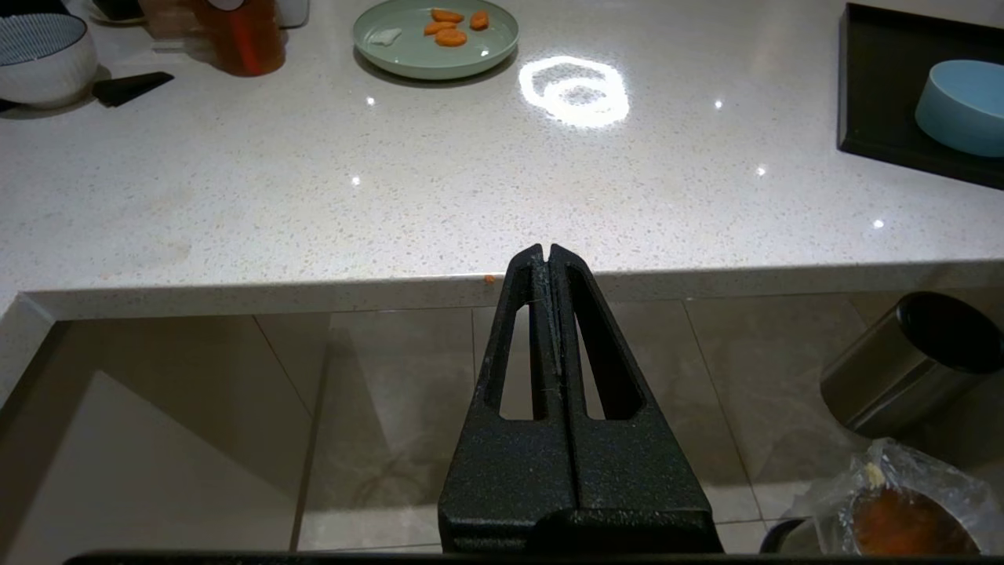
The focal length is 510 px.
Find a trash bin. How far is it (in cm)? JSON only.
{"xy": [929, 350], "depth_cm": 101.7}
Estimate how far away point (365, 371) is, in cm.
129.4
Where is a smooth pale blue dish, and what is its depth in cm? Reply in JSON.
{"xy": [412, 57], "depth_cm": 59.4}
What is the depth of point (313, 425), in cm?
119.9
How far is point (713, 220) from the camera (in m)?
0.438
